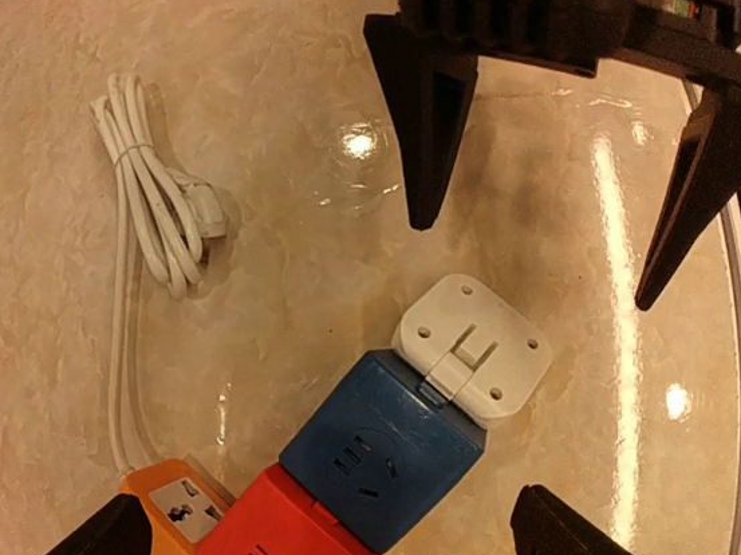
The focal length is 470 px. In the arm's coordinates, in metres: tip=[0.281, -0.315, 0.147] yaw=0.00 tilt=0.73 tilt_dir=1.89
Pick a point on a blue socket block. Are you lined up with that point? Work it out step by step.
Blue socket block: pixel (385, 445)
Going straight down, the gripper lands at: (384, 467)
Offset right in the image ≈ 0.000 m
Offset up in the image ≈ 0.008 m
Image right, in the arm's axes = (cos(yaw), sin(yaw)) = (cos(0.00), sin(0.00)) = (1.000, 0.000)
Image up, in the arm's axes = (-sin(yaw), cos(yaw)) = (0.000, 1.000)
Move = offset right × image right + offset up × image up = 0.000 × (1.000, 0.000) + 0.008 × (0.000, 1.000) = (0.000, 0.008) m
New position = tip + move = (0.281, -0.315) + (0.000, 0.008) = (0.281, -0.307) m
Distance to move = √(0.000² + 0.008²) = 0.008 m
Lined up (within 0.02 m)? 0.008 < 0.02, so yes
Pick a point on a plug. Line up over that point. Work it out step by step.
Plug: pixel (278, 548)
Going straight down, the gripper lands at: (384, 467)
Offset right in the image ≈ -0.043 m
Offset up in the image ≈ -0.035 m
Image right, in the arm's axes = (cos(yaw), sin(yaw)) = (cos(0.00), sin(0.00)) = (1.000, 0.000)
Image up, in the arm's axes = (-sin(yaw), cos(yaw)) = (0.000, 1.000)
Move = offset right × image right + offset up × image up = -0.043 × (1.000, 0.000) + (-0.035) × (0.000, 1.000) = (-0.043, -0.035) m
New position = tip + move = (0.281, -0.315) + (-0.043, -0.035) = (0.238, -0.350) m
Distance to move = √((-0.043)² + (-0.035)²) = 0.055 m
Lined up to begin with (within 0.02 m)? 0.055 ≥ 0.02, so no
